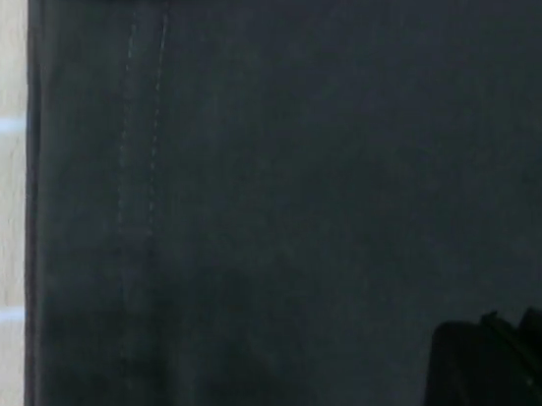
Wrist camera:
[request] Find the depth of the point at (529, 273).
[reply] 20.1 centimetres
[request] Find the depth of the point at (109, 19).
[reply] 16.0 centimetres
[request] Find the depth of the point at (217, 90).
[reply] 16.9 centimetres
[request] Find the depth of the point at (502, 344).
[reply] 11.1 centimetres
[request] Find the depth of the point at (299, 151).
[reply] 17.7 centimetres
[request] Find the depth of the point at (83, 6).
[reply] 15.8 centimetres
